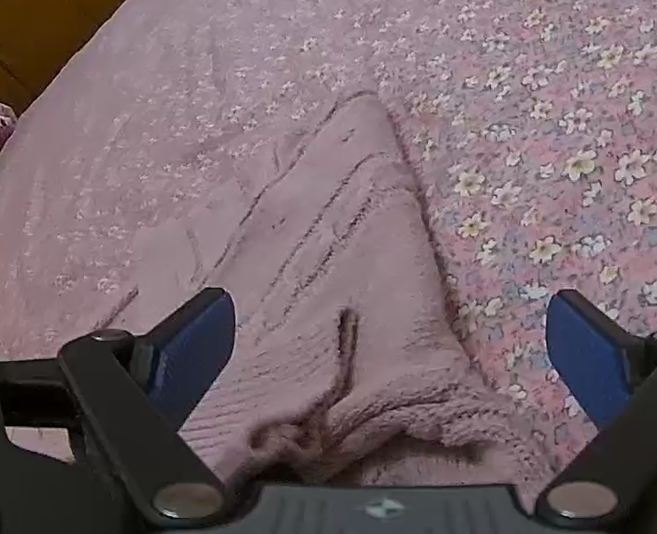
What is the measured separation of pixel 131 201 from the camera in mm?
521

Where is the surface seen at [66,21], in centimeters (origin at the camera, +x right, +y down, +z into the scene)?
(-105.2, -91.3, 234.8)

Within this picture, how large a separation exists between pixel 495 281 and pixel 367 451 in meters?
0.068

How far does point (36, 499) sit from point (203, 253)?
0.303 meters

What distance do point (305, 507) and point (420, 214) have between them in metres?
0.195

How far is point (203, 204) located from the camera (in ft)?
1.275

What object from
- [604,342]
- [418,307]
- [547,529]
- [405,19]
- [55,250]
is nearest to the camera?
[547,529]

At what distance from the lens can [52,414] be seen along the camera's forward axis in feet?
0.302

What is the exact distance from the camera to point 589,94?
0.726 ft

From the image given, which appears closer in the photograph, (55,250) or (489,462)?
(489,462)

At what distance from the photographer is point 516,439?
0.540 feet

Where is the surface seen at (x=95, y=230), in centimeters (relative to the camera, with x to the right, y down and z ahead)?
(-20.0, -2.5, 54.8)

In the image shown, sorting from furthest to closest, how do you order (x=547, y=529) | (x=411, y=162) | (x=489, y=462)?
(x=411, y=162) → (x=489, y=462) → (x=547, y=529)

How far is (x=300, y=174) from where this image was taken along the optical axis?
12.41 inches

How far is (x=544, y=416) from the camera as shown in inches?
6.67

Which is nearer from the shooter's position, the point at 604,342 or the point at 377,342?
the point at 604,342

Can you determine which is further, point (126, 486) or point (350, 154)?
point (350, 154)

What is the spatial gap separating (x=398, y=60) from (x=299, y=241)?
115mm

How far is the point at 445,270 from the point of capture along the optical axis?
227mm

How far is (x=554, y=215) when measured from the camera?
0.677 feet

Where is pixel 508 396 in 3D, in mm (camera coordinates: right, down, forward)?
(49, 37, 178)

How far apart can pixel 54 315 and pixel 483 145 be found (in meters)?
0.397

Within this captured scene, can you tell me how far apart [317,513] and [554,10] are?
0.857 feet
